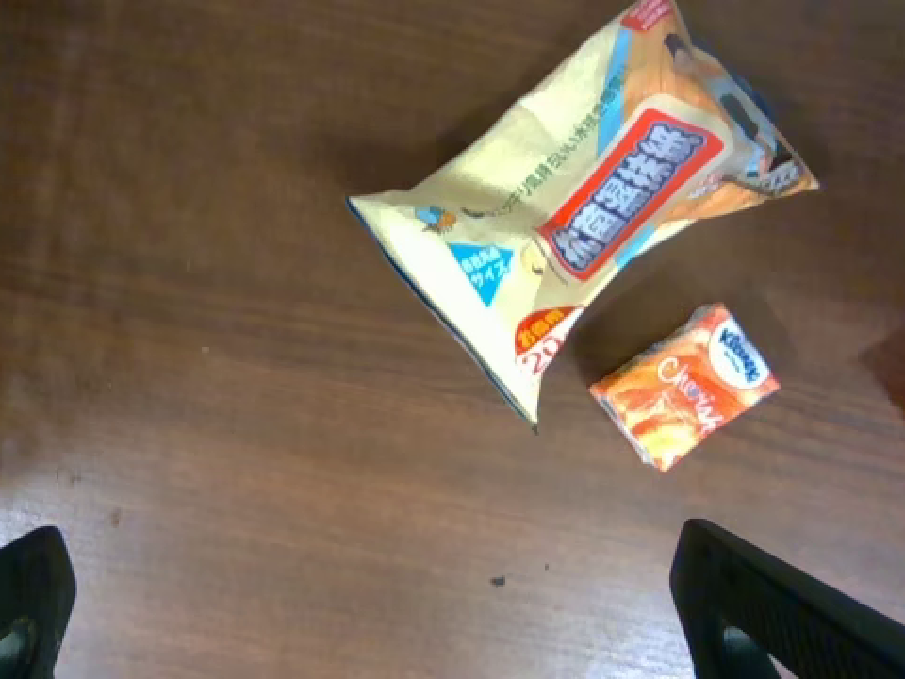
**Question:** width check, the small orange pack vs 0.08 metres: is it wider
Yes or no?
**Answer:** no

